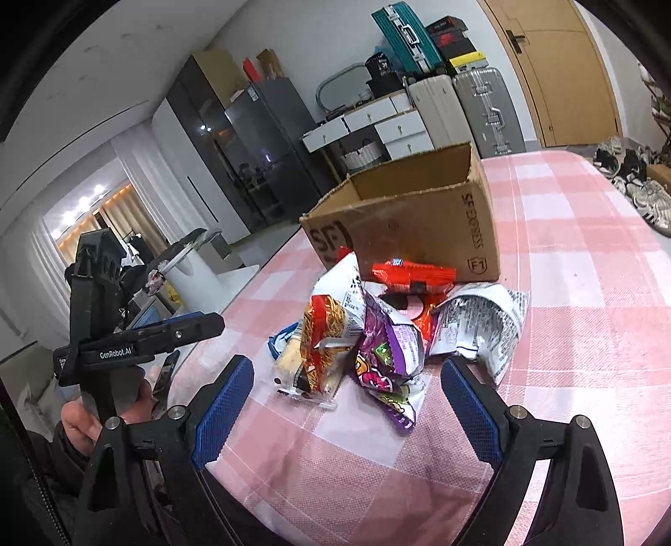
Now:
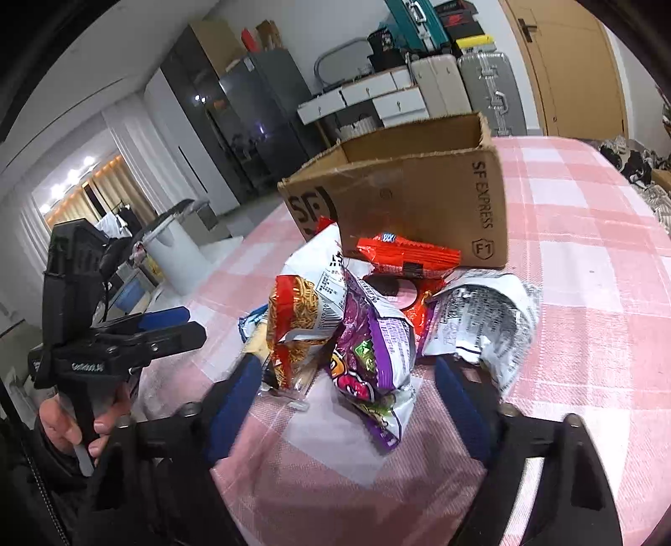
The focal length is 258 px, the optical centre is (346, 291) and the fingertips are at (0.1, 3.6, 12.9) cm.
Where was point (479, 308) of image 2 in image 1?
[473, 313]
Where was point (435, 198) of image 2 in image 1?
[433, 226]
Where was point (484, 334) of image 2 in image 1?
[479, 334]
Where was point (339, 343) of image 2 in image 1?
[362, 349]
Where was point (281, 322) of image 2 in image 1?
[315, 332]
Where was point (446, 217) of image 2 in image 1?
[444, 241]
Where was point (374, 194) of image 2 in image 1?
[383, 225]
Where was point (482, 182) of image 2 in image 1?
[471, 210]
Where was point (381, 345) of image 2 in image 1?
[395, 344]
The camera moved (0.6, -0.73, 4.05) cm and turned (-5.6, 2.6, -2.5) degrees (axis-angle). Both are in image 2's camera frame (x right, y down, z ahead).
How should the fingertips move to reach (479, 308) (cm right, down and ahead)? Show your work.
In image 1: (473, 313)
Lens distortion: significant, but it mostly cancels in the depth
With the camera's turn undone = (473, 313) rotated by (5.6, -2.6, 2.5) degrees = (458, 293)
Disparity in x = 458 − 479 = -21 px
Pixels from centre = 458 − 346 = 112 px
Depth = (focal length × move right − pixels from centre × move ahead) ÷ disparity = (258 × 0.6 − 112 × 4.05) ÷ (-21) = (154.8 − 453.6) ÷ (-21) = -298.8 ÷ (-21) = 14.2 cm
Right of the camera ≈ 8.1 cm
Down from the camera ≈ 1.0 cm
Offset = (right, down, depth) − fingertips = (8.1, 1.0, 14.2) − (0.1, 3.6, 12.9) = (8.0, -2.6, 1.3) cm
Is that point where the fingertips would close? no
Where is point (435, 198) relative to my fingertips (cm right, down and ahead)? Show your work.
In image 1: (433, 226)
Lens distortion: small
With the camera's turn undone = (433, 226) rotated by (5.6, -2.6, 2.5) degrees = (426, 203)
Disparity in x = 426 − 435 = -9 px, too small to triangulate
Depth ≈ 17.6 cm
Right of the camera ≈ 6.7 cm
Down from the camera ≈ -7.0 cm
Offset = (right, down, depth) − fingertips = (6.7, -7.0, 17.6) − (0.1, 3.6, 12.9) = (6.6, -10.6, 4.7) cm
Is that point where the fingertips would close? no
